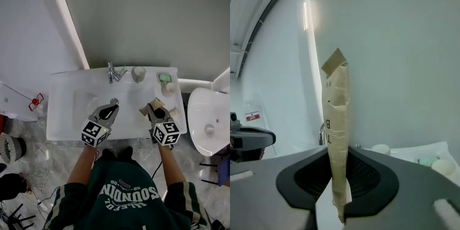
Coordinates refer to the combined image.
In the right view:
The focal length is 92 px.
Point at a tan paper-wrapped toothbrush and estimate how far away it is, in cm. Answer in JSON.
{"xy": [335, 113], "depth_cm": 7.4}
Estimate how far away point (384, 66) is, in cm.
49.7
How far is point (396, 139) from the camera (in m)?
0.51
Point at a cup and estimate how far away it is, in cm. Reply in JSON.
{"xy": [379, 148], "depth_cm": 35.8}
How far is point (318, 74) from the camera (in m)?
0.72
